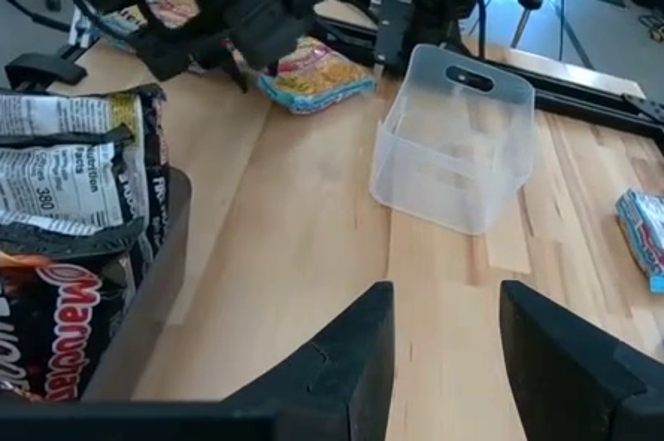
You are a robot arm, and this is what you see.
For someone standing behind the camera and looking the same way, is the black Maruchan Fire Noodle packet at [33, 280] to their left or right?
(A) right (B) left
B

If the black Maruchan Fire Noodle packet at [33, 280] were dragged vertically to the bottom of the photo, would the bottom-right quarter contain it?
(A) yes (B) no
B

